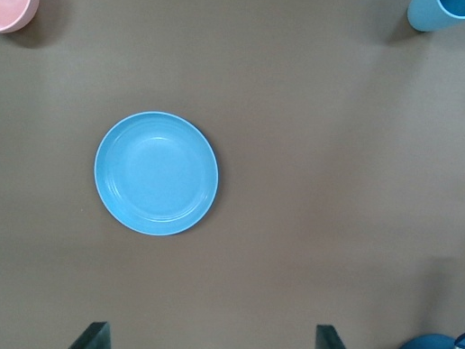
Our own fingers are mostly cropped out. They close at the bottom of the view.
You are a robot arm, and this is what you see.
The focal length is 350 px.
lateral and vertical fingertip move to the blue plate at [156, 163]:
Left by 4.8 inches; up by 3.2 inches
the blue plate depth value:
22.6 inches
